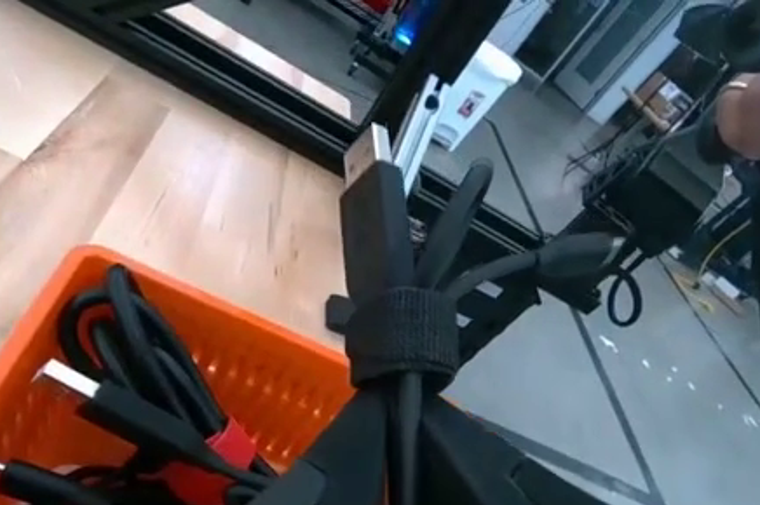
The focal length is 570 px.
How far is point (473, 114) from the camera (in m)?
3.381
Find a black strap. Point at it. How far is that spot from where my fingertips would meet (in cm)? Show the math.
Where the fingertips would meet: pixel (400, 417), depth ~ 11.0 cm
Black strap: pixel (394, 331), depth ~ 10.2 cm
Forward = object depth - fingertip depth = 10.2 - 11.0 = -0.8 cm
Right of the fingertips ~ -0.2 cm
Down from the fingertips ~ -1.7 cm
Distance = sqrt(forward**2 + right**2 + down**2) = sqrt((-0.8)**2 + (-0.2)**2 + (-1.7)**2) = 1.9 cm
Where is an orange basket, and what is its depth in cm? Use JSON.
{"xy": [250, 356], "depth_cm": 19.5}
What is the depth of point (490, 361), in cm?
193.4
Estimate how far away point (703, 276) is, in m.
4.148
